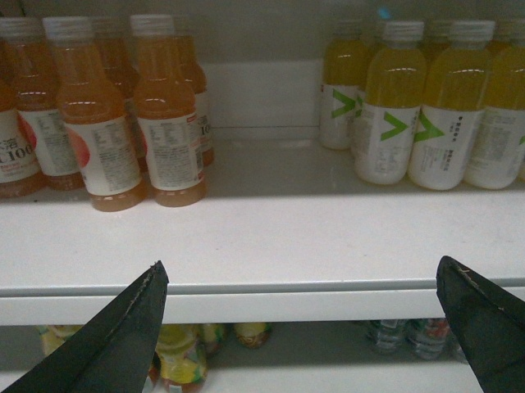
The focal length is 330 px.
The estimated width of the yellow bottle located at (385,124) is 6.1 centimetres.
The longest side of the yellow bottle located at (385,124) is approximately 18.0 centimetres.
